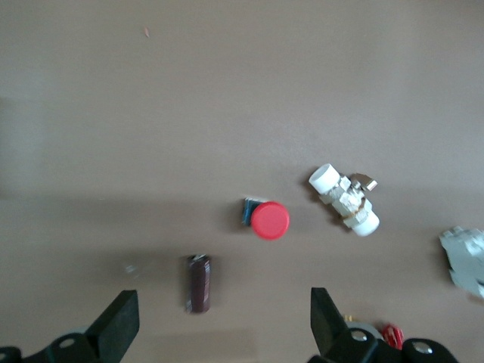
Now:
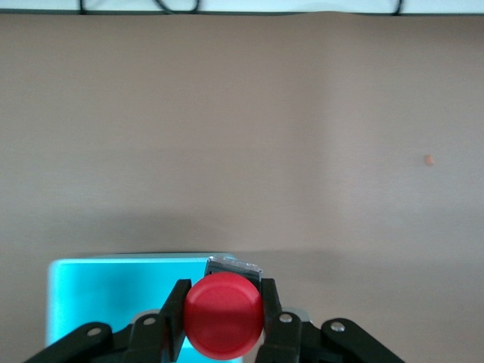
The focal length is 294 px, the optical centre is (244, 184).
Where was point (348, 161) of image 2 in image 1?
[68, 21]
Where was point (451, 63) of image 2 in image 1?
out of view
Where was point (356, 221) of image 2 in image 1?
[72, 77]
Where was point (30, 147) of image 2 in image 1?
out of view
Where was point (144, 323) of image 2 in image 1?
on the gripper
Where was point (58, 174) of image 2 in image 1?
out of view
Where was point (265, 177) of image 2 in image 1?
out of view
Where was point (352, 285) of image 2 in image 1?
[62, 134]
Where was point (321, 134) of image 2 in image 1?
out of view
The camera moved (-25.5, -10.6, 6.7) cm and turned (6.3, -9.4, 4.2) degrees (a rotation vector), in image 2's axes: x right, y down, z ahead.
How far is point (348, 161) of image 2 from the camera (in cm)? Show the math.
In image 1: (68, 21)
Lens distortion: small
With the camera's turn undone = (68, 21) rotated by (-6.3, 9.4, -4.2) degrees = (126, 81)
Disparity in x = 126 - 348 = -222 px
Pixels from centre = 126 - 244 = -118 px
Depth = (focal length * move right - pixels from centre * move ahead) / disparity = (294 * (-25.5) - (-118) * 6.7) / (-222) = (-7497 - (-790.6)) / (-222) = -6706.4 / (-222) = 30.2 cm
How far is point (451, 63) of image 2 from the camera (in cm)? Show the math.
In image 1: out of view, so can't triangulate
Depth by eye ≈ 30.6 cm
